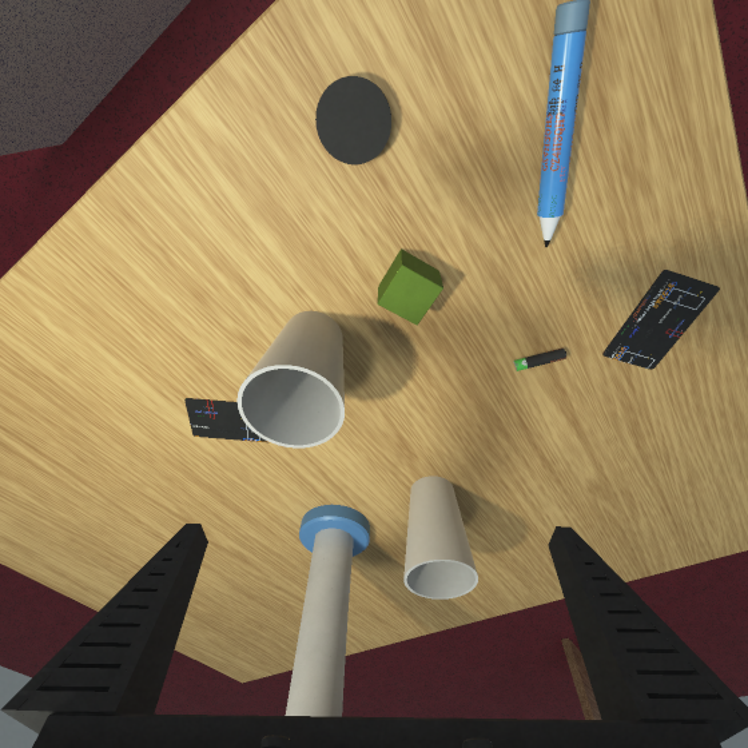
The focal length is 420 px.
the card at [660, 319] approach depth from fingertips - 25.2 cm
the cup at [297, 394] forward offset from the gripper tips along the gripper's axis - 20.9 cm
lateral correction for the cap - left: 1.7 cm
